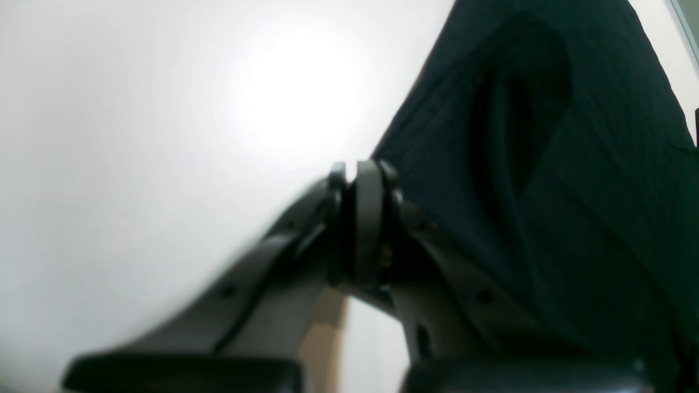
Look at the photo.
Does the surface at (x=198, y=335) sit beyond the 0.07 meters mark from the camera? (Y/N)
N.
